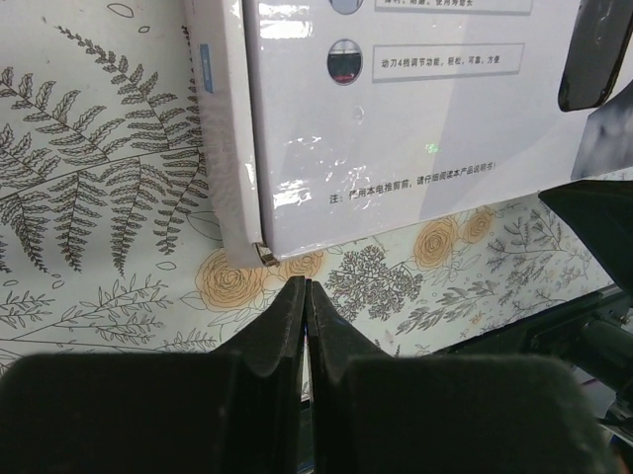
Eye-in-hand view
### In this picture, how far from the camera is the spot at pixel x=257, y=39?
approximately 4.2 inches

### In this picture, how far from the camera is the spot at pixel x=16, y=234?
approximately 6.1 inches

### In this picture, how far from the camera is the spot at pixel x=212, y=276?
approximately 8.0 inches

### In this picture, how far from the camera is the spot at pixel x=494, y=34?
approximately 5.7 inches

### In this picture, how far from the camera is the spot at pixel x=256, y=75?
approximately 4.3 inches

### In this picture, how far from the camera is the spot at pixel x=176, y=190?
approximately 7.0 inches

